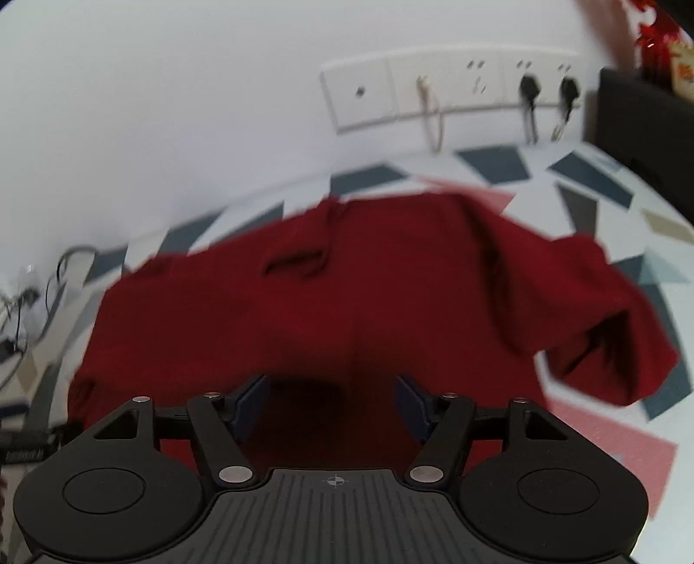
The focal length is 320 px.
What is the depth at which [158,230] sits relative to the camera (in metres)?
0.454

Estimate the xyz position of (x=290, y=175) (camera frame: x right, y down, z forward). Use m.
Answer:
(-0.057, -0.183, 0.440)

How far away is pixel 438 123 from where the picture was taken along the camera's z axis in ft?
1.295

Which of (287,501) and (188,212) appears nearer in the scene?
(287,501)

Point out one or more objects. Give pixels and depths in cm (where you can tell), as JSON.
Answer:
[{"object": "dark box", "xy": [642, 121]}, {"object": "dark red garment", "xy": [368, 282], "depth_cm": 25.1}]

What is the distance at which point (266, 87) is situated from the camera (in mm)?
346

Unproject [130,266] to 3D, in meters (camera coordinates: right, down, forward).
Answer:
(-0.318, -0.058, 0.444)

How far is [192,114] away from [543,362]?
1.532ft

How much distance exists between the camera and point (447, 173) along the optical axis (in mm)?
370

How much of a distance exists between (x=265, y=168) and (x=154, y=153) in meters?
0.165

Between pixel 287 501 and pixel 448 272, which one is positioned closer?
pixel 287 501

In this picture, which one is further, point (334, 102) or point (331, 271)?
point (334, 102)

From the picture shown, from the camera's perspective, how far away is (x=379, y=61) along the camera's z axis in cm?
33.3

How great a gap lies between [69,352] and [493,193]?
582 mm

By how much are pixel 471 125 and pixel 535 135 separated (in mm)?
119

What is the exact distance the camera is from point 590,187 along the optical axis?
289 millimetres

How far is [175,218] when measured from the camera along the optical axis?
17.63 inches

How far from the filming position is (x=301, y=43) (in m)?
0.310
